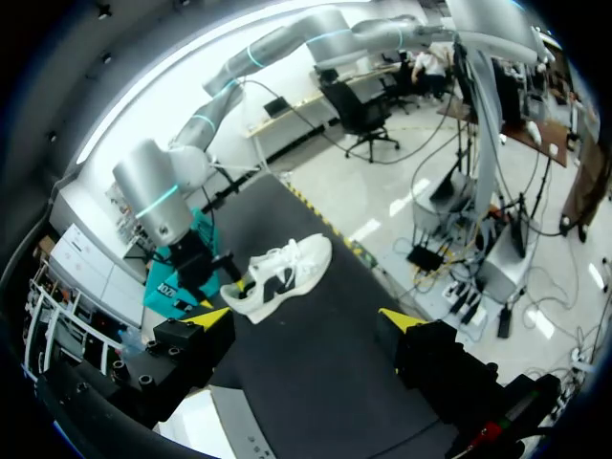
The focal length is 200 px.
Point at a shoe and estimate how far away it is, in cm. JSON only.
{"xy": [285, 273], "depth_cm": 45.9}
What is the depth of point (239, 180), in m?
3.194
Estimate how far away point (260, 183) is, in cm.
103.2
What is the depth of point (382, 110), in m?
1.678
